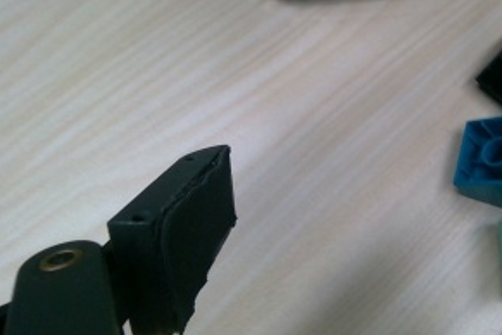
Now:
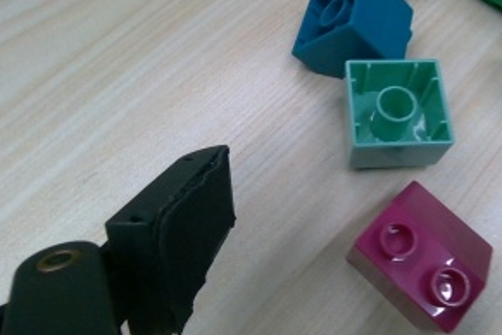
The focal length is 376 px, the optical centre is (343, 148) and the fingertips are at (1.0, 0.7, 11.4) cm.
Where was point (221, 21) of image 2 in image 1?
[380, 137]
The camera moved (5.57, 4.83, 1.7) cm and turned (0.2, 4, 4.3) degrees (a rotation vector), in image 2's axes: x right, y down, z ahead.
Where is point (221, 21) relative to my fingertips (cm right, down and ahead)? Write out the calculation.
Match in image 1: (380, 137)
Lens distortion: small
With the camera's turn undone = (380, 137) rotated by (-0.2, -4, -4.3) degrees = (353, 137)
Disparity in x = 353 - 221 = 132 px
Pixels from centre = 353 - 343 = 10 px
Depth = (focal length · move right - pixels from centre · move ahead) / disparity = (376 · 5.57 - 10 · 1.7) / 132 = (2094.32 - 17) / 132 = 2077.32 / 132 = 15.7 cm
Right of the camera = (x - centre x) · depth / focal length = (221 - 343) · 15.7 / 376 = -5.1 cm
Down from the camera = (y - centre y) · depth / focal length = (21 - 148) · 15.7 / 376 = -5.3 cm
Offset = (right, down, depth) - fingertips = (-5.1, -5.3, 15.7) - (1.0, 0.7, 11.4) = (-6.1, -6.0, 4.3) cm
If I closed now, would that point be between the fingertips? no
